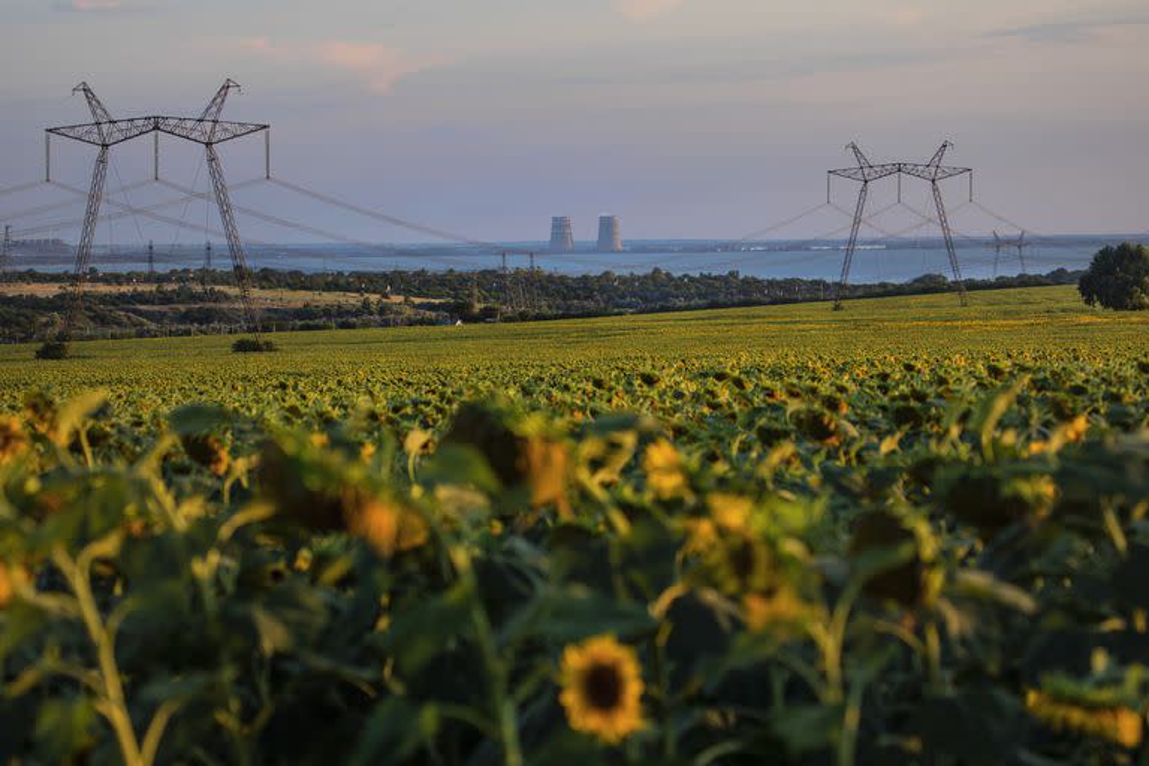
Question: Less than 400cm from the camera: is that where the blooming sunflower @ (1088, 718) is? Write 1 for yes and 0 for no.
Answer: 1

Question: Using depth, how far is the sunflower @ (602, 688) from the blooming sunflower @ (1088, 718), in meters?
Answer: 0.721m.

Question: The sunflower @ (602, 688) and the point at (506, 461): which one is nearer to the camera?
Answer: The sunflower @ (602, 688).

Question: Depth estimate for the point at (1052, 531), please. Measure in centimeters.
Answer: 319.8cm.

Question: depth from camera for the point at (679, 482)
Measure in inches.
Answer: 126.8in.

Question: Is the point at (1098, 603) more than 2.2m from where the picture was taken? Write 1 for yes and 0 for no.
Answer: 1

